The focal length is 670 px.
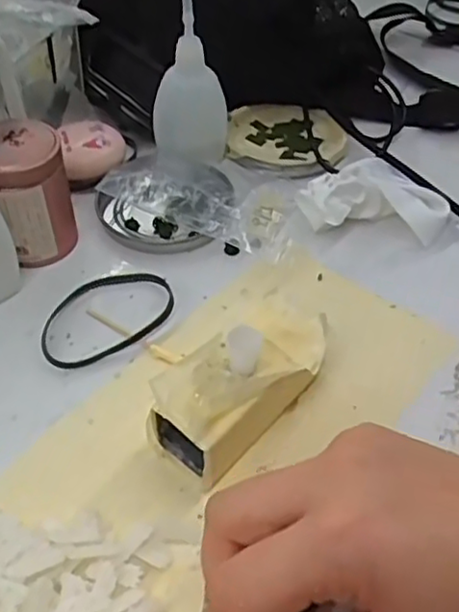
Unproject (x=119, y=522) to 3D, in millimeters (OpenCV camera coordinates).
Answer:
(-42, 83, 266)

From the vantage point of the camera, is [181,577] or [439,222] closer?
[181,577]

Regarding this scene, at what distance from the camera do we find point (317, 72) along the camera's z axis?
0.451m

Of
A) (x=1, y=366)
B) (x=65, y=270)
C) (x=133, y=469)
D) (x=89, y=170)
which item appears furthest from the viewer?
(x=89, y=170)

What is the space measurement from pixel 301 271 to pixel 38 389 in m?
0.144

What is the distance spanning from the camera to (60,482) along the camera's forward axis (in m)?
0.280

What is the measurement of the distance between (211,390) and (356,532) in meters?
0.095

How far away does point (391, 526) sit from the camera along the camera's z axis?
0.191 meters

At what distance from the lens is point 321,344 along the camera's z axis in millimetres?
284

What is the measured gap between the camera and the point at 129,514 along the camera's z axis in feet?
0.884

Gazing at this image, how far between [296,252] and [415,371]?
0.299 ft

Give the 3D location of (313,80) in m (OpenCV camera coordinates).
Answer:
(0.058, -0.155, 0.452)

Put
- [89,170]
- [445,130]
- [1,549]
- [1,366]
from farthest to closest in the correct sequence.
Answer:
[445,130], [89,170], [1,366], [1,549]

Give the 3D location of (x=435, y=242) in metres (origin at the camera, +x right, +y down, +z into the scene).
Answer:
(0.117, -0.036, 0.376)

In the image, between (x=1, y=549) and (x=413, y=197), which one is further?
(x=413, y=197)

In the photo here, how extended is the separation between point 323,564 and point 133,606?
8.7cm

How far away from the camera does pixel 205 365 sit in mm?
278

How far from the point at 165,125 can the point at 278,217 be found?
9.6 cm

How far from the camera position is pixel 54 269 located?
36.5 cm

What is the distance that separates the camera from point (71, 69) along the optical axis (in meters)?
0.435

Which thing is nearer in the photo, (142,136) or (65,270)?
(65,270)

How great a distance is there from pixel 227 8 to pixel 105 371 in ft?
0.890

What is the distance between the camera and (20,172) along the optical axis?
1.051 feet
